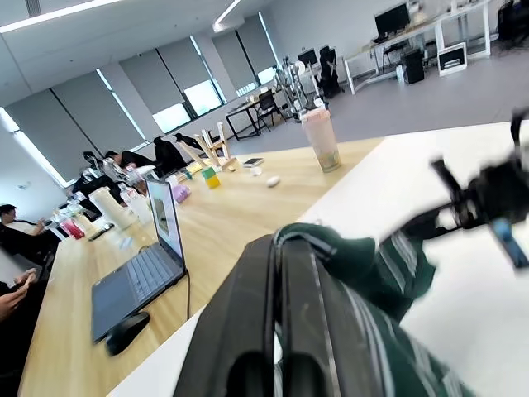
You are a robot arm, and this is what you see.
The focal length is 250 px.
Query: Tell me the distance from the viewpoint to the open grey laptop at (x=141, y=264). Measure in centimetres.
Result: Approx. 74.1 centimetres
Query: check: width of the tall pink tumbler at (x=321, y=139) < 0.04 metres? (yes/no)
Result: No
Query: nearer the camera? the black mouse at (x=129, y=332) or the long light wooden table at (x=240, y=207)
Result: The black mouse
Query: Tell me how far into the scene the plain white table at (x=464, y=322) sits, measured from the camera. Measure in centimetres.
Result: Approx. 28.1 centimetres
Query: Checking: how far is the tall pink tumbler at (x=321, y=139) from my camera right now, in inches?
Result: Approx. 28.0 inches
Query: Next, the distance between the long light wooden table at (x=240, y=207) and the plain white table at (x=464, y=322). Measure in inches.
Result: Approx. 24.9 inches
